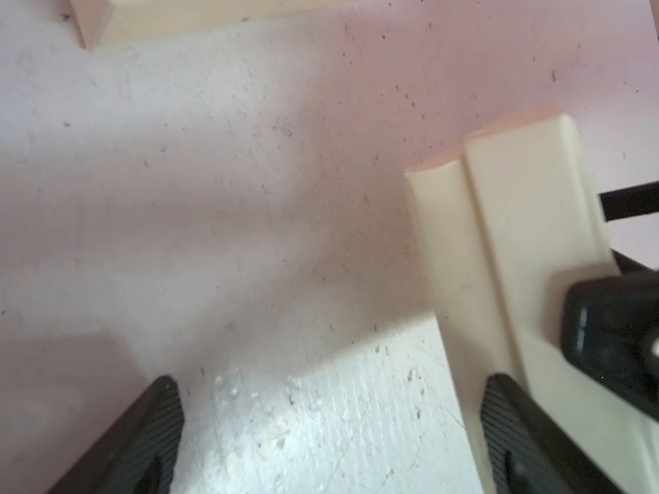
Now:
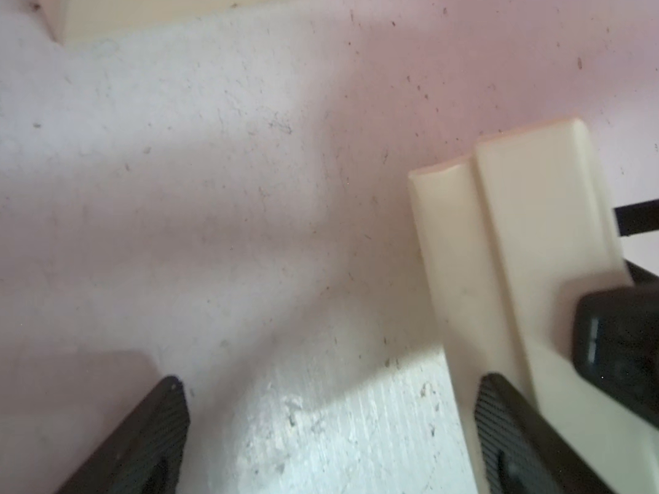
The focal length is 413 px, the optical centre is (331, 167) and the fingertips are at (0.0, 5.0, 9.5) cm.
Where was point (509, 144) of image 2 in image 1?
[498, 140]
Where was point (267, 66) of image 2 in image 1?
[270, 73]
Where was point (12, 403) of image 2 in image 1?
[42, 377]
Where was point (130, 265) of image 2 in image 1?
[147, 252]
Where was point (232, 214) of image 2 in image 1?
[238, 208]
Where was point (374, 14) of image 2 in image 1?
[366, 27]
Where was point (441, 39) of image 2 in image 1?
[427, 51]
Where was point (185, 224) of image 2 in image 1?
[197, 217]
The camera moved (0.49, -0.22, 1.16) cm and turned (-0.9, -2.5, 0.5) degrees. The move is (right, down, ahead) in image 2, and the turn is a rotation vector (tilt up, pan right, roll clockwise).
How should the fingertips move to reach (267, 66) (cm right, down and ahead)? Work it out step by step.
In image 1: (270, 73)
Lens distortion: small
With the camera's turn undone = (270, 73) rotated by (0.9, 2.5, -0.5) degrees = (287, 67)
Disparity in x = 287 − 267 = 20 px
Pixels from centre = 287 − 331 = -44 px
Depth = (focal length × move right − pixels from centre × move ahead) / disparity = (413 × 0.49 − (-44) × 1.16) / 20 = (202.37 − (-51.04)) / 20 = 253.41 / 20 = 12.7 cm
Right of the camera ≈ -2.0 cm
Down from the camera ≈ -2.9 cm
Offset = (right, down, depth) − fingertips = (-2.0, -2.9, 12.7) − (0.0, 5.0, 9.5) = (-2.0, -7.9, 3.2) cm
Is that point where the fingertips would close? no
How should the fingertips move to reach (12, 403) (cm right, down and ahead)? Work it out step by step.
In image 1: (42, 377)
Lens distortion: small
With the camera's turn undone = (42, 377) rotated by (0.9, 2.5, -0.5) degrees = (72, 365)
Disparity in x = 72 − 12 = 60 px
Pixels from centre = 72 − 331 = -259 px
Depth = (focal length × move right − pixels from centre × move ahead) / disparity = (413 × 0.49 − (-259) × 1.16) / 60 = (202.37 − (-300.44)) / 60 = 502.81 / 60 = 8.4 cm
Right of the camera ≈ -6.5 cm
Down from the camera ≈ 4.5 cm
Offset = (right, down, depth) − fingertips = (-6.5, 4.5, 8.4) − (0.0, 5.0, 9.5) = (-6.5, -0.5, -1.1) cm
Is that point where the fingertips would close? no
